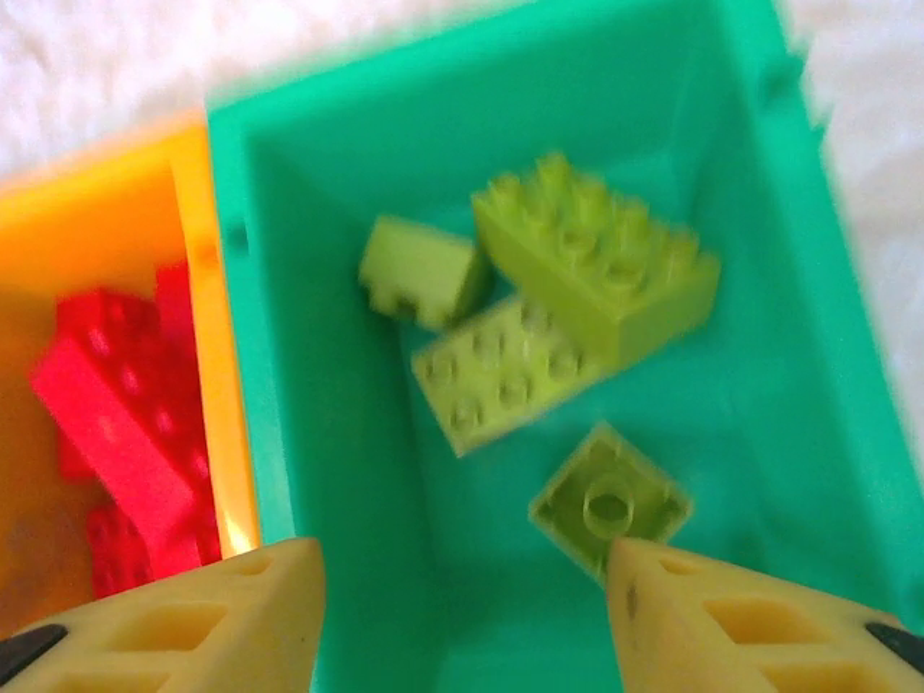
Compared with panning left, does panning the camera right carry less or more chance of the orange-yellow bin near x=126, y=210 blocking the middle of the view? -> less
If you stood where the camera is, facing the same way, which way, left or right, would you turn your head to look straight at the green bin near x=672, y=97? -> right
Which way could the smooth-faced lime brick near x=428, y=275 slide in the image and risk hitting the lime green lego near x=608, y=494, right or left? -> right
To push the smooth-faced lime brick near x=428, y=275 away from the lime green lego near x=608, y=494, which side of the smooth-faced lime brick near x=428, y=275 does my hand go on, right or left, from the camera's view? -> right
